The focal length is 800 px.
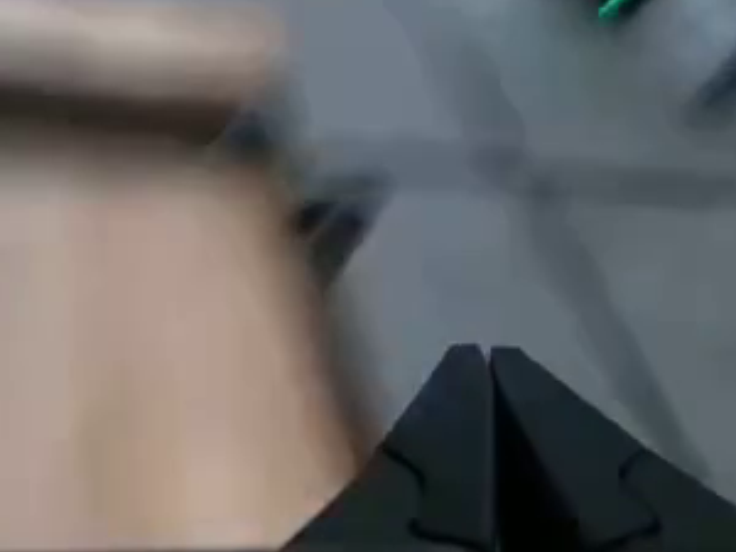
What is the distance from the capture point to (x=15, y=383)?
413 millimetres

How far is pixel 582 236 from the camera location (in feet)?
7.23

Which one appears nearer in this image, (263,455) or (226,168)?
(263,455)

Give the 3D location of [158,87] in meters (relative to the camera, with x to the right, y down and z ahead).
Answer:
(-0.147, -0.134, 0.566)

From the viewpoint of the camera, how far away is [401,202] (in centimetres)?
199.2

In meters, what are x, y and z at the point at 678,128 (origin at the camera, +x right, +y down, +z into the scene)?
(1.160, -0.550, 2.872)

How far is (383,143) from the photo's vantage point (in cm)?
212.1

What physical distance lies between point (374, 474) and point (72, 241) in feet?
1.47

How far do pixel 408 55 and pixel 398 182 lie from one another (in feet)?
2.02

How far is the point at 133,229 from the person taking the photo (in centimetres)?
50.4

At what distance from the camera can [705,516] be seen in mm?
61

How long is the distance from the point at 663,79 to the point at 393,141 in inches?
60.34

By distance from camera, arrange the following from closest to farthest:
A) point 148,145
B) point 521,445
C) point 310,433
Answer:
point 521,445
point 310,433
point 148,145

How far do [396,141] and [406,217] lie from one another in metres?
0.29

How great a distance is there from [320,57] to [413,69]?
0.32 meters

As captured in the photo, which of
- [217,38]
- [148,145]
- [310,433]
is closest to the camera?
[310,433]

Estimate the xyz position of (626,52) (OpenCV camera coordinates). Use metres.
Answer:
(1.050, -0.905, 3.119)

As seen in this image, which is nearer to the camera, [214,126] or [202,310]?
[202,310]

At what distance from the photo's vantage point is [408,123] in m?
2.23

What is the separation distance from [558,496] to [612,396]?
6.131 feet

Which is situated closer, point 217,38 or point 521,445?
point 521,445

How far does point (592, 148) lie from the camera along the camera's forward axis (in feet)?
8.31

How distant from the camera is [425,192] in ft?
6.74
